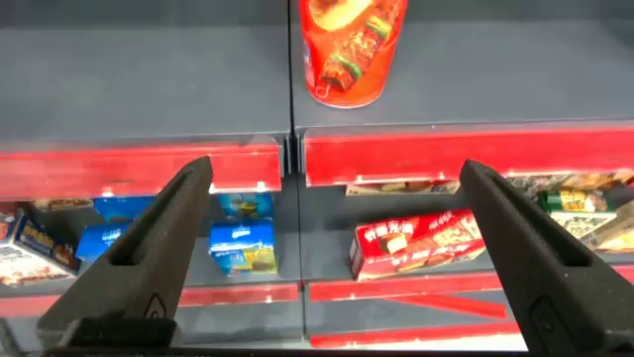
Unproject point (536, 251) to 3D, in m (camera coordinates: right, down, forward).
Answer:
(0.056, 0.019, 0.081)

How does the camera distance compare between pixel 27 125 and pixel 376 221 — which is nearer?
pixel 27 125

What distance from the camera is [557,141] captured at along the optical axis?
25.8cm

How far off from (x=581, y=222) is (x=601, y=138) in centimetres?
33.6

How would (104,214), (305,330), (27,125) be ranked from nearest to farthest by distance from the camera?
(27,125) → (104,214) → (305,330)

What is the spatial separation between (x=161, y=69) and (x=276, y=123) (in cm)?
12.1

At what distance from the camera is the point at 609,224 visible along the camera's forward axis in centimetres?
56.4

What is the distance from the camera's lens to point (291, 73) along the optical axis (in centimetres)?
28.5

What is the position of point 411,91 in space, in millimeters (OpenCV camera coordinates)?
(81, -71, 272)

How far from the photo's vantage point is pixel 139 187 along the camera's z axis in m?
0.26

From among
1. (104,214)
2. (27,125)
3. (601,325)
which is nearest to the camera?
(601,325)

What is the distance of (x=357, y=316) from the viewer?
85.8 centimetres

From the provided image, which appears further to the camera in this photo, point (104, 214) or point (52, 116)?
point (104, 214)

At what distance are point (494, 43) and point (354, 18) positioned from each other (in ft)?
0.60

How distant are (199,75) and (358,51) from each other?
14.3 centimetres

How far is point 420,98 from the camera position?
0.879 feet

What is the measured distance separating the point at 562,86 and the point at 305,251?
1.519 feet

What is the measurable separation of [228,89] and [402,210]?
18.90 inches

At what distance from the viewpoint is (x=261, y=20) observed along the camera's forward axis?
32.5cm

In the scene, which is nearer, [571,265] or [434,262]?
[571,265]

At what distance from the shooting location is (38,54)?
29.3 cm

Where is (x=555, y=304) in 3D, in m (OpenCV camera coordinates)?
(0.055, 0.030, 0.074)

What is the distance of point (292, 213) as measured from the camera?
65.5 cm
